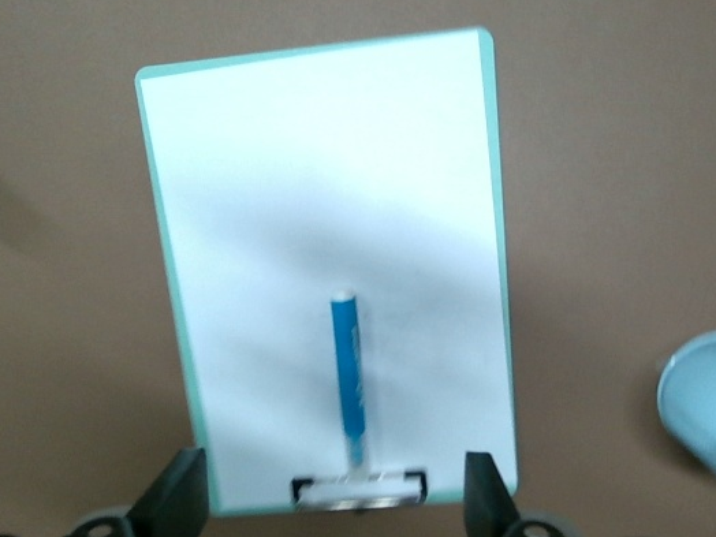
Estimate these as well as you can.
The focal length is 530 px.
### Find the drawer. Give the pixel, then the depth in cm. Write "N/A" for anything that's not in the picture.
N/A

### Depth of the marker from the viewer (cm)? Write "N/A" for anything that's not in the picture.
The camera is 34.3 cm from the marker.

